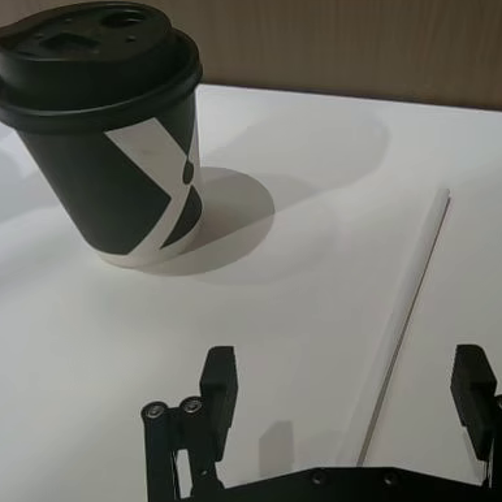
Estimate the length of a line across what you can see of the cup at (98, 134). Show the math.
Actual span ≈ 7.3 cm
Edges: (18, 134), (197, 134)
Span in pixels = 197 − 18 = 179 px
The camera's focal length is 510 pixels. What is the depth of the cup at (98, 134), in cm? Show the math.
Depth = focal length × actual span / span in pixels = 510 × 7.3 / 179 = 20.8 cm
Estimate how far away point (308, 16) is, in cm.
34.6
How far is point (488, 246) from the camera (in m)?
0.285
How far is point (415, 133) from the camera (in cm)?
35.3
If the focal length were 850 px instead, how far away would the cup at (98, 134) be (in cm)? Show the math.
Depth = focal length × actual span / span in pixels = 850 × 7.3 / 179 = 34.7 cm
